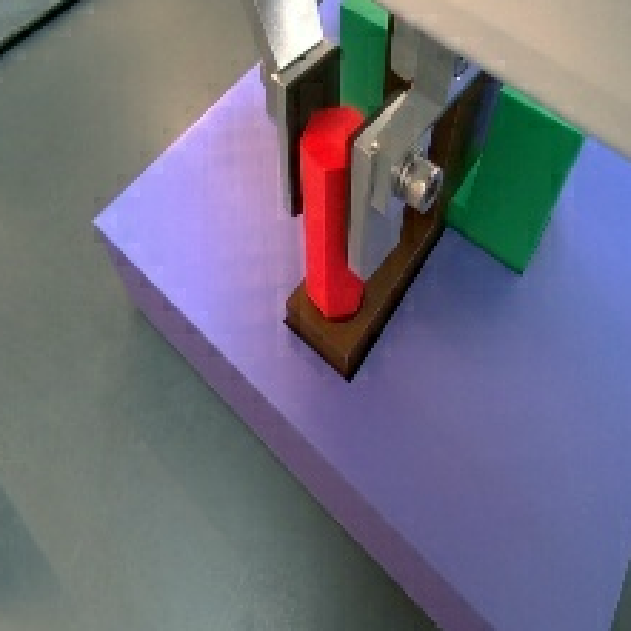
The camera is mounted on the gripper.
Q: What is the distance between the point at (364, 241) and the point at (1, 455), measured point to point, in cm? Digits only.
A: 19.8
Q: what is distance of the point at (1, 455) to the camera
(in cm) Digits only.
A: 21.5
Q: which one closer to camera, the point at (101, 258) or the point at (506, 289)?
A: point at (506, 289)
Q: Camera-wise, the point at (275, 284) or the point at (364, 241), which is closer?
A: point at (364, 241)
